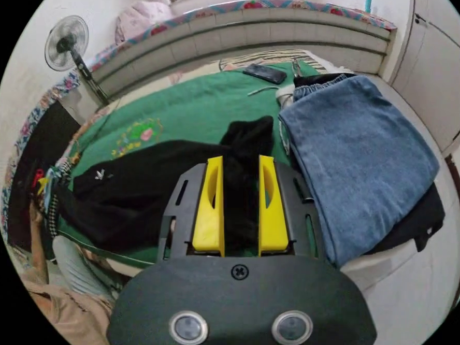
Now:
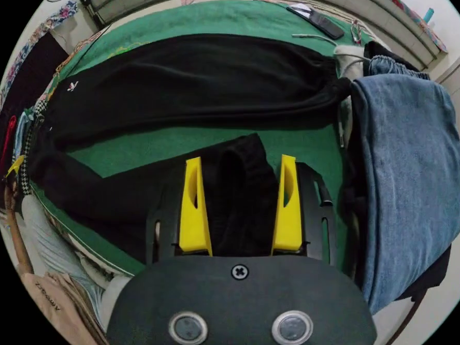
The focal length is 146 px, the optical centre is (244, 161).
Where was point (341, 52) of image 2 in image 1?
[279, 95]
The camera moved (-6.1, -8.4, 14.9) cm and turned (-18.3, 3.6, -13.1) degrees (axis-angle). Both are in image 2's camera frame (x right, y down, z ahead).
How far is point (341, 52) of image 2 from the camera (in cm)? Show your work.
In image 1: (279, 95)
Lens distortion: too large to triangulate
Estimated depth ≈ 22.9 cm
